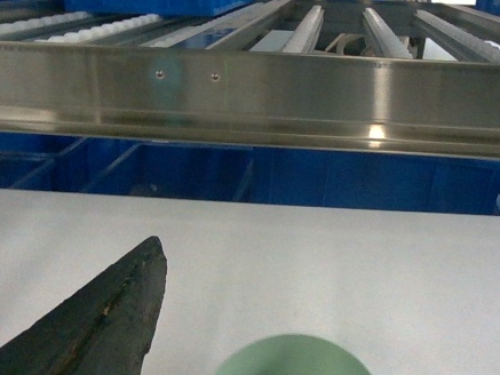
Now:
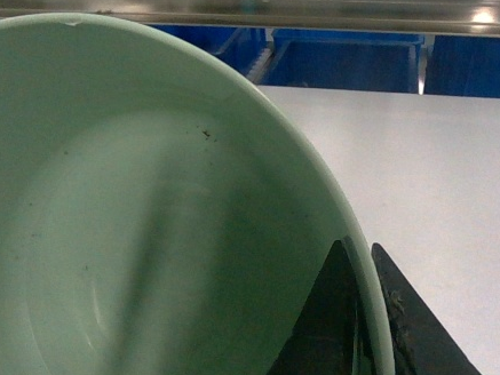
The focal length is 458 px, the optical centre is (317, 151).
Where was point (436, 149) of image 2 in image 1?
hidden
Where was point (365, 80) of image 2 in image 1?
[217, 185]
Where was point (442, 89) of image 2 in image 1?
[254, 194]
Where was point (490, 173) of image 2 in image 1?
[181, 281]
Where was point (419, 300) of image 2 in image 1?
on the gripper
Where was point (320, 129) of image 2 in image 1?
[27, 236]
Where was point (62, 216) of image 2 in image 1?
out of view
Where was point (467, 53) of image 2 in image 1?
[265, 158]
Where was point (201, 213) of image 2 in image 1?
out of view
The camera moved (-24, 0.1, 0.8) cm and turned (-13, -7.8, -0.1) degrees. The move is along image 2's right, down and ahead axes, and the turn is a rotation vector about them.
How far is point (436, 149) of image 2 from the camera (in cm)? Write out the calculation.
In image 1: hidden, so can't triangulate
Depth ≈ 48.2 cm
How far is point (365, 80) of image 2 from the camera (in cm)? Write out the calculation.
In image 1: (217, 185)
Lens distortion: small
Corrected for the turn = (217, 185) rotated by (13, 7.8, 0.1) degrees = (281, 81)
Shift in x = 281 - 365 = -84 px
Pixels from centre = 281 - 317 = -36 px
Depth = (focal length × move right - pixels from centre × move ahead) / shift = (458 × (-24) - (-36) × 0.8) / (-84) = (-10992 - (-28.8)) / (-84) = -10963.2 / (-84) = 130.5 cm
